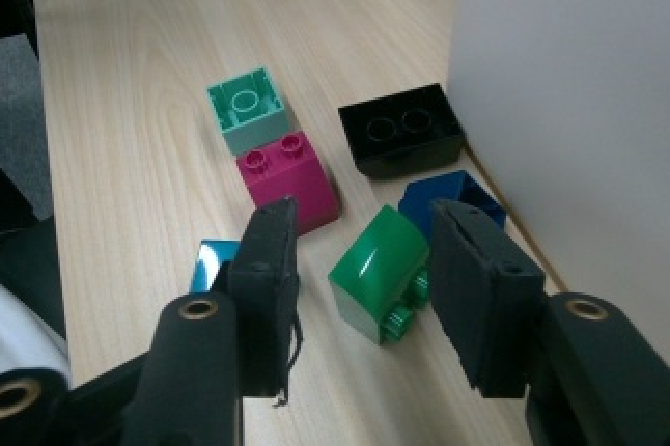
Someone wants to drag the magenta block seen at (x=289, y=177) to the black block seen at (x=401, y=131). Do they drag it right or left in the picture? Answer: Right.
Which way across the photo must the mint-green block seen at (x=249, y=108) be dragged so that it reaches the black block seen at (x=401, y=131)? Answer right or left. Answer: Right.
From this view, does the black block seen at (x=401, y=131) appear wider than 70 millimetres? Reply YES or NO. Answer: NO.
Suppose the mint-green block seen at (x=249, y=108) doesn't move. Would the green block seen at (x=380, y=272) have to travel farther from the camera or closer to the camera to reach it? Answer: Farther.
